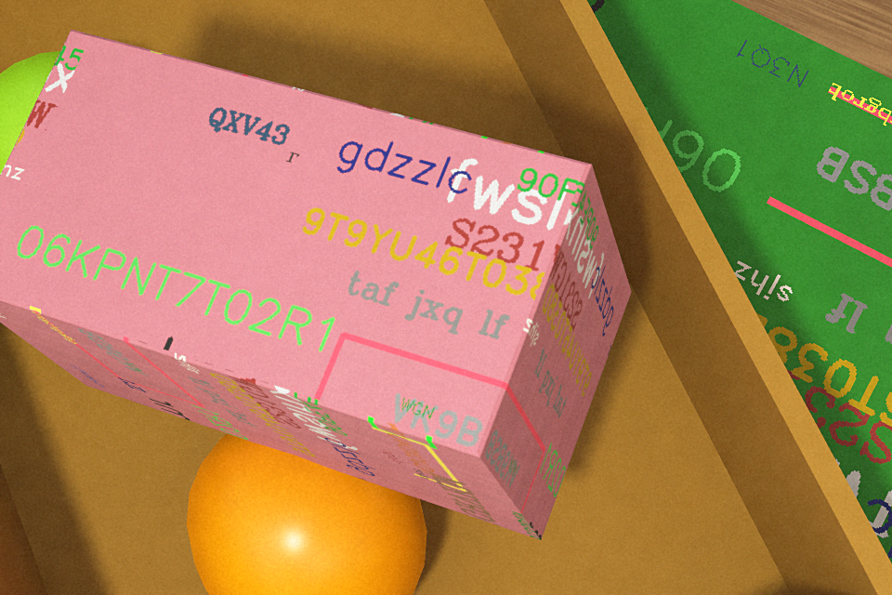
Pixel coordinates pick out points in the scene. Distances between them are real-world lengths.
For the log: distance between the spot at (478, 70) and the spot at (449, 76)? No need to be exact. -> roughly 0.01 m
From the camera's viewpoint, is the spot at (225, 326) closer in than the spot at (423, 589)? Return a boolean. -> true
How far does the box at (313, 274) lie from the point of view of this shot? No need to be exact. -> roughly 0.34 m
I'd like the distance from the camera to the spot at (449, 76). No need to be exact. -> roughly 0.51 m
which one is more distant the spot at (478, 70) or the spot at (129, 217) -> the spot at (478, 70)
